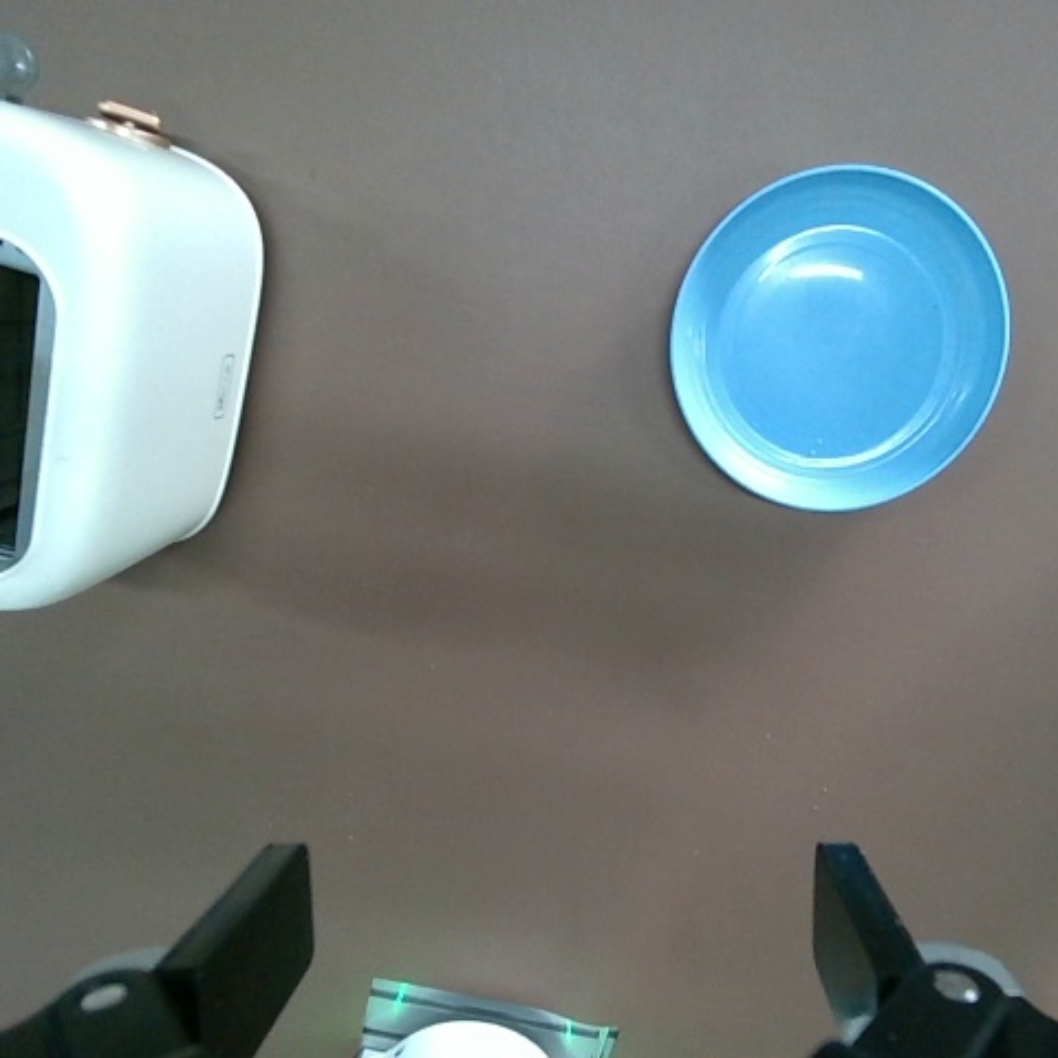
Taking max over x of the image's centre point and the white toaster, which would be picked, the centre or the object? The centre.
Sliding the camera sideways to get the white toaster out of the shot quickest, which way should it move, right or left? Right.
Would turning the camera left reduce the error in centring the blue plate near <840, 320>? No.
